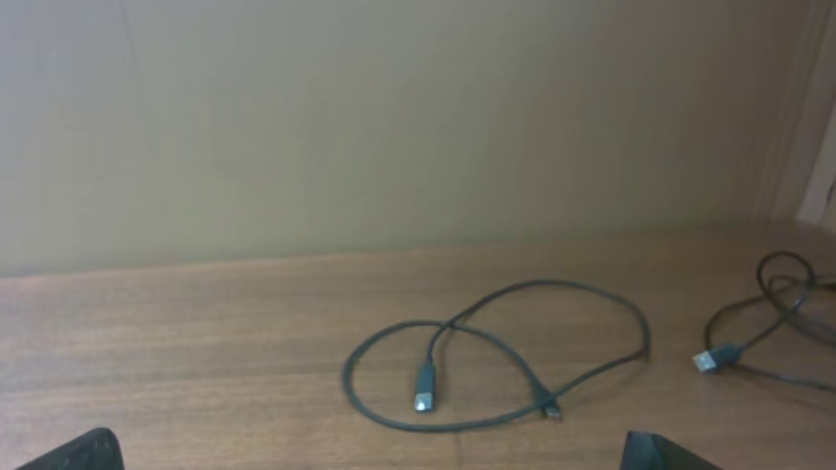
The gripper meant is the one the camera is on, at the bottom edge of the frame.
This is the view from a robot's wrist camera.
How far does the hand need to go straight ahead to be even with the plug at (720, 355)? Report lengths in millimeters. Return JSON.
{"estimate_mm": 260}
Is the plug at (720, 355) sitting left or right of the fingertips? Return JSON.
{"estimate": "right"}
